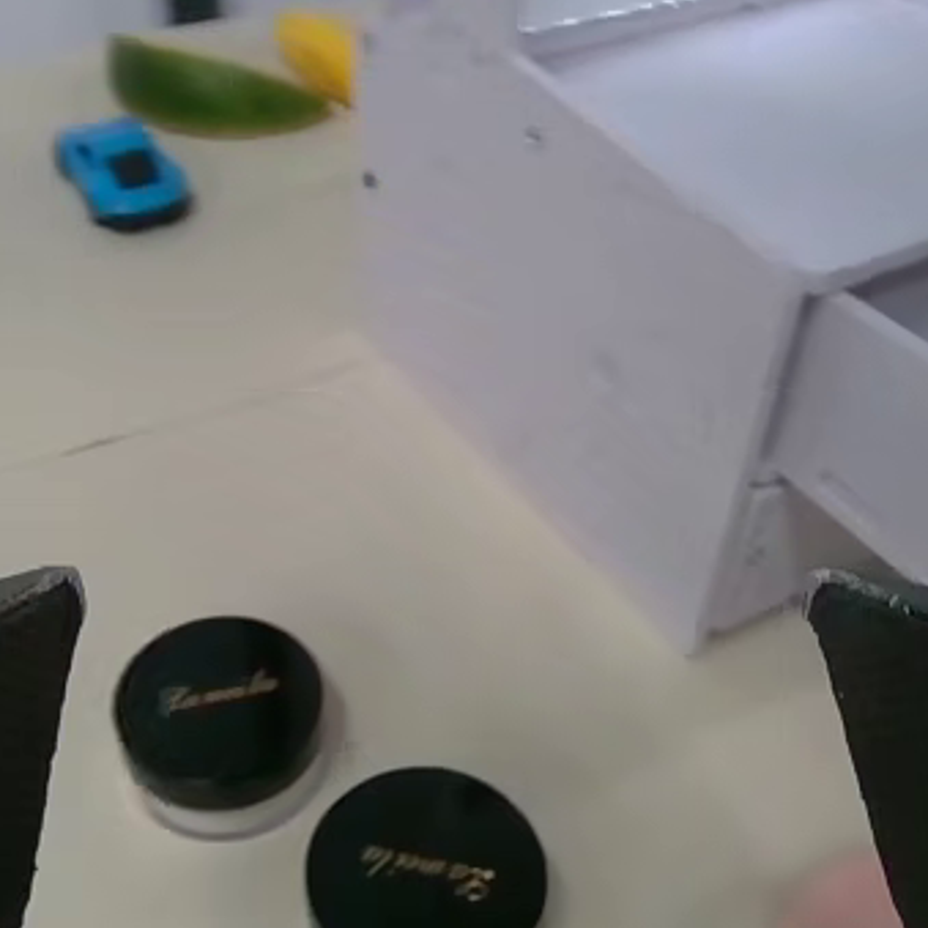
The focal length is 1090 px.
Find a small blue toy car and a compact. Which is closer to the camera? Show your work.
Small blue toy car: at (130, 182), depth ≈ 49.3 cm
Compact: at (428, 866), depth ≈ 23.5 cm
Compare the depths: 23.5 < 49.3
Closer: compact
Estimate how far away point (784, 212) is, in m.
0.249
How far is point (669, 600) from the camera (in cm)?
30.0
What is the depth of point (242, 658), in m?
0.274
